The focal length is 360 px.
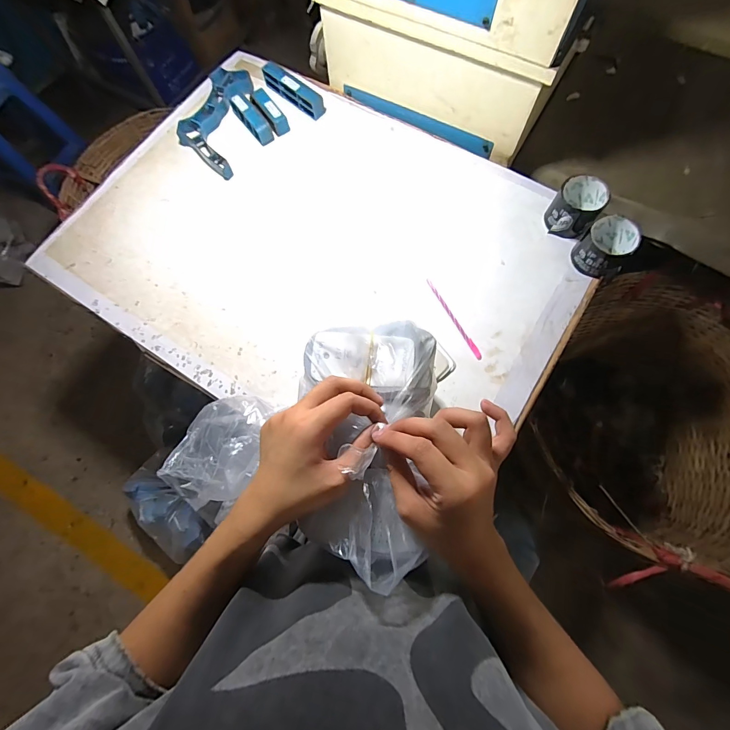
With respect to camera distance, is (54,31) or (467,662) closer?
(467,662)

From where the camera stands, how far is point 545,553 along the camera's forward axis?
1.250 meters

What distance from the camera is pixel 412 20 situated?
0.640 meters

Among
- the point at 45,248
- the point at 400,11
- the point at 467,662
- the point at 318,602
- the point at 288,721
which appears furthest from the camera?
the point at 45,248

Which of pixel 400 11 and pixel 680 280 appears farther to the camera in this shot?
pixel 680 280

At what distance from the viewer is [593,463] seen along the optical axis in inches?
46.19

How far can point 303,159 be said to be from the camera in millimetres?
802

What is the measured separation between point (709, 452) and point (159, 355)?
165.0 centimetres

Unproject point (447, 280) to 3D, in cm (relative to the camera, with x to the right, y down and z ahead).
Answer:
(15.9, -16.1, 68.6)

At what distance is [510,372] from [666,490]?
112.2 cm

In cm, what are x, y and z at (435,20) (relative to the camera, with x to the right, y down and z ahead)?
(12.3, -60.0, 62.3)

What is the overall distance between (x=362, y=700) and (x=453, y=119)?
932mm

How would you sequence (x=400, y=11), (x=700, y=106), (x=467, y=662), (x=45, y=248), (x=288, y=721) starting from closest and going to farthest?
(x=288, y=721), (x=467, y=662), (x=400, y=11), (x=45, y=248), (x=700, y=106)

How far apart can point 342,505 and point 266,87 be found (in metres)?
0.957

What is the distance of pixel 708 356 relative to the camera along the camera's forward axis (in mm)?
1140

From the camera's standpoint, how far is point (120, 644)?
30.8 cm

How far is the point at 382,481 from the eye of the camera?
32.9cm

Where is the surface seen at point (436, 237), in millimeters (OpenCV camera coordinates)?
(146, -262, 733)

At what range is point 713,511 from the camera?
1095 millimetres

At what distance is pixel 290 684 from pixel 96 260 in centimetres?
84.4

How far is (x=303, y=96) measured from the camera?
2.637 feet

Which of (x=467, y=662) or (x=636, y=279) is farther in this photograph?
(x=636, y=279)

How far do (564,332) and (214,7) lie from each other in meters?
2.435
